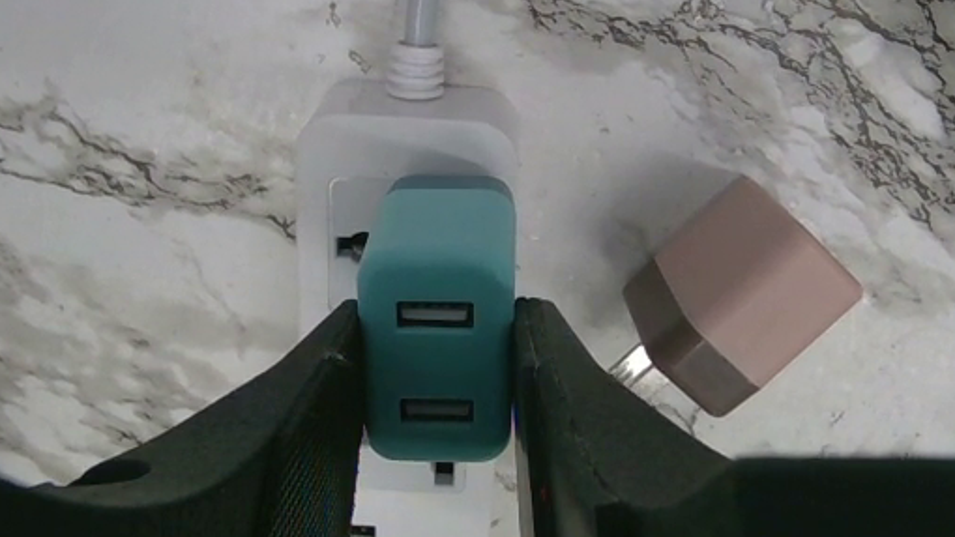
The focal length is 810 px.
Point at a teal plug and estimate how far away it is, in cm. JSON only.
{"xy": [437, 272], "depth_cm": 13.1}
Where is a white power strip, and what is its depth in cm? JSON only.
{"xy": [377, 139], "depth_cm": 17.3}
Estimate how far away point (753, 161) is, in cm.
20.6
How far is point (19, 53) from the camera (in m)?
0.198
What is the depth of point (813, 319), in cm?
17.6
